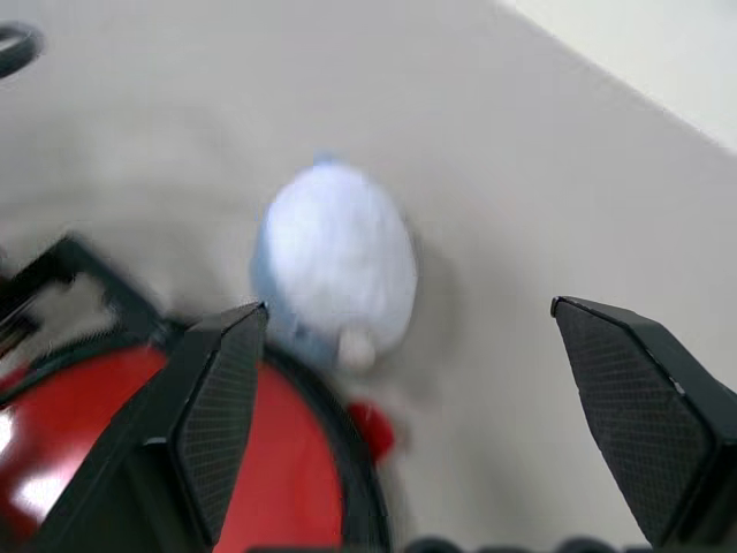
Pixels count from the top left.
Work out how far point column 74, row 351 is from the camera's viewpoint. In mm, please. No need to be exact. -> 204 mm
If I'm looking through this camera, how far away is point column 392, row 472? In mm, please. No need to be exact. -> 200 mm
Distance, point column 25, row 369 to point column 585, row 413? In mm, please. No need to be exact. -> 226 mm
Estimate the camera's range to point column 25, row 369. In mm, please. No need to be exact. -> 203 mm
